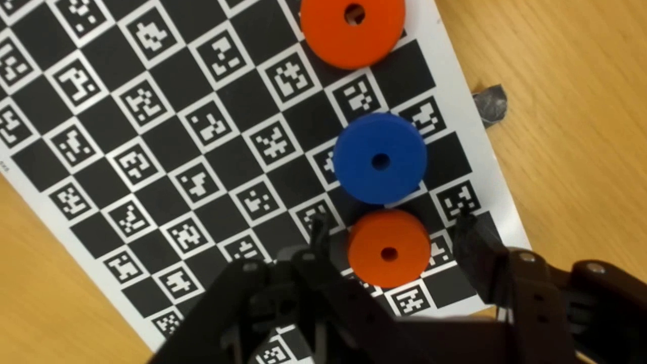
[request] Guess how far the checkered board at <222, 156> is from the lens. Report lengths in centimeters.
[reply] Depth: 16.2 cm.
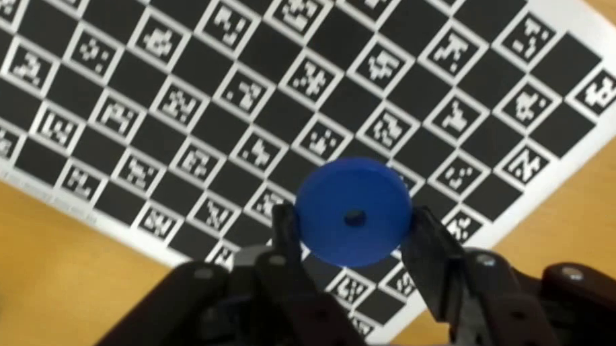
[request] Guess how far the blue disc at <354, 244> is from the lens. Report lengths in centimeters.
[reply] Depth: 16.5 cm.
